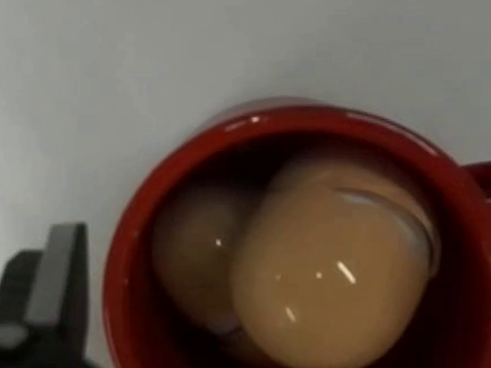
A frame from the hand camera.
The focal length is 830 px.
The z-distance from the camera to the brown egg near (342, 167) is nineteen centimetres.
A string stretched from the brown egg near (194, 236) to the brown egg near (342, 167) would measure four centimetres.
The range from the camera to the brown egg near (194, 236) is twenty-one centimetres.
